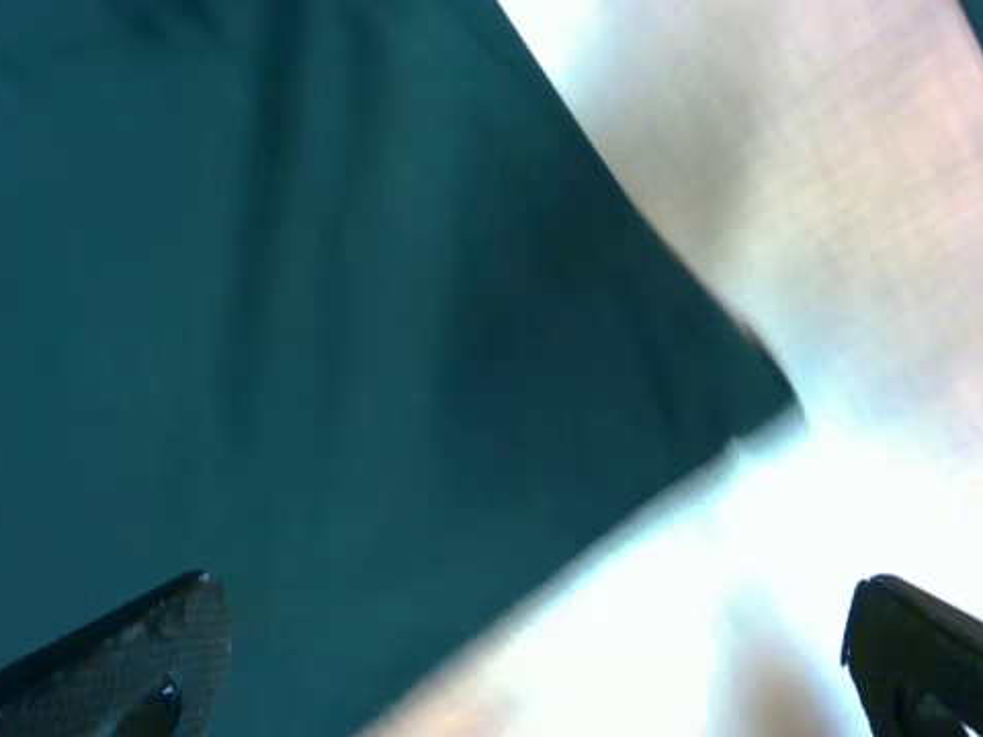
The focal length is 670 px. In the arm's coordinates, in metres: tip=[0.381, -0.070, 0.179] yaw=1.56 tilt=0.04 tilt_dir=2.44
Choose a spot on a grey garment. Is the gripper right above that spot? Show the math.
Grey garment: at (318, 355)
Spot straight below the gripper: (526, 273)
Gap right in the image ≈ -0.089 m
Gap up in the image ≈ -0.035 m
Image right, in the arm's axes = (cos(yaw), sin(yaw)) = (cos(1.56), sin(1.56)) = (0.011, 1.000)
Image up, in the arm's axes = (-sin(yaw), cos(yaw)) = (-1.000, 0.011)
Move = gap right · image right + gap up · image up = -0.089 · (0.011, 1.000) + (-0.035) · (-1.000, 0.011) = (0.034, -0.089) m
New position = tip + move = (0.381, -0.070) + (0.034, -0.089) = (0.415, -0.159) m
Distance to move = √(0.034² + (-0.089)²) = 0.095 m
Lined up (within 0.02 m)? 0.095 ≥ 0.02, so no
